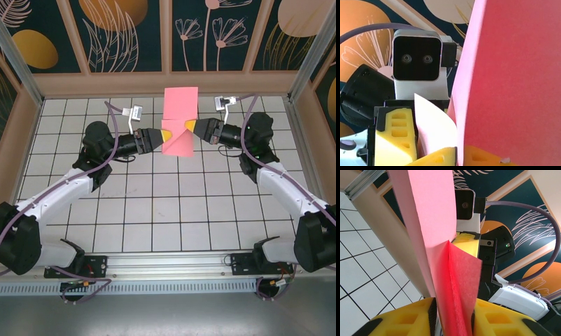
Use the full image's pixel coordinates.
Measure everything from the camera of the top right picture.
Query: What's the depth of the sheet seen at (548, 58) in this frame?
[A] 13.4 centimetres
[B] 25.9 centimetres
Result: [A] 13.4 centimetres
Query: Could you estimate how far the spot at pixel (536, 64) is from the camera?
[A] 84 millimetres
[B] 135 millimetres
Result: [B] 135 millimetres
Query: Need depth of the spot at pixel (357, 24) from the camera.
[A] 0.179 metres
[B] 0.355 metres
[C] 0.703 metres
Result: [C] 0.703 metres
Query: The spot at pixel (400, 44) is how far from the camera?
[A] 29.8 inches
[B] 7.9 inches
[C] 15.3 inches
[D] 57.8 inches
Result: [B] 7.9 inches
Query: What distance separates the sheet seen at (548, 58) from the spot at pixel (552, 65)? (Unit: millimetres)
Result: 5 millimetres
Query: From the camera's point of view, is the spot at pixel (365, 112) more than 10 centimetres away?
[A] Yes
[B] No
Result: [A] Yes
